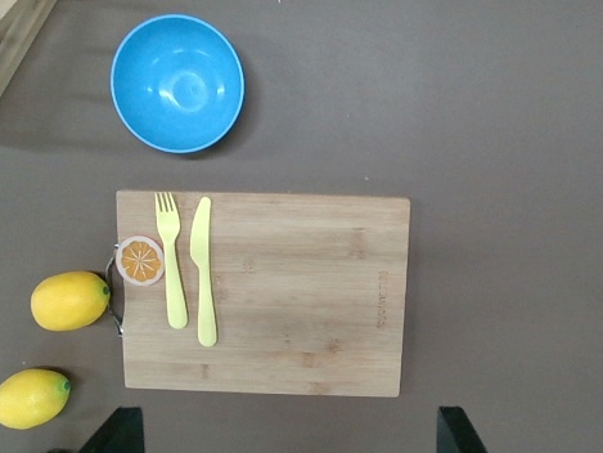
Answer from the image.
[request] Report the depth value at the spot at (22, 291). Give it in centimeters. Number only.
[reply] 60.5
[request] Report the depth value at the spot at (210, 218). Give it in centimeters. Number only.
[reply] 56.8
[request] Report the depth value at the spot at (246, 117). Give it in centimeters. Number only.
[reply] 55.9
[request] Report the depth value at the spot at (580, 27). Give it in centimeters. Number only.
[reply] 52.2
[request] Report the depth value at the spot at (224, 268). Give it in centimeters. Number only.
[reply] 57.7
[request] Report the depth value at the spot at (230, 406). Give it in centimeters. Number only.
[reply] 61.4
